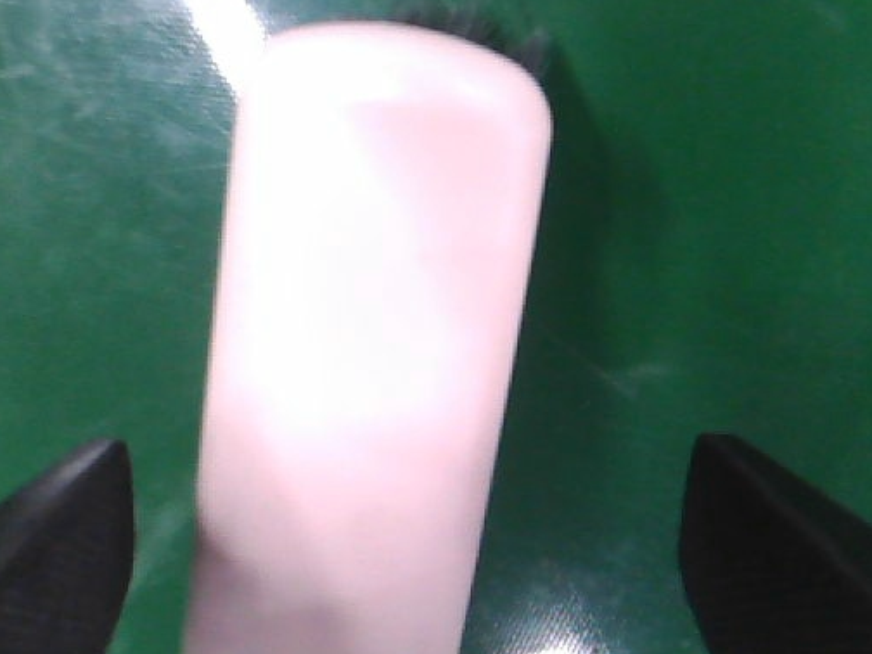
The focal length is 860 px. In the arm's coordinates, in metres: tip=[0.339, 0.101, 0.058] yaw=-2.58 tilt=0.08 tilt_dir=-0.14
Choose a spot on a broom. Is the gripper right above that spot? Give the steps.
Broom: pixel (367, 386)
Going straight down, the gripper lands at: (409, 503)
Offset right in the picture ≈ -0.006 m
Offset up in the picture ≈ 0.021 m
Picture right, in the arm's axes = (cos(yaw), sin(yaw)) = (cos(-2.58), sin(-2.58)) = (-0.846, -0.533)
Picture up, in the arm's axes = (-sin(yaw), cos(yaw)) = (0.533, -0.846)
Move = offset right · picture right + offset up · picture up = -0.006 · (-0.846, -0.533) + 0.021 · (0.533, -0.846) = (0.016, -0.015) m
New position = tip + move = (0.339, 0.101) + (0.016, -0.015) = (0.355, 0.086) m
Distance to move = √(0.016² + (-0.015)²) = 0.022 m
Lined up (within 0.02 m)? 0.022 ≥ 0.02, so no
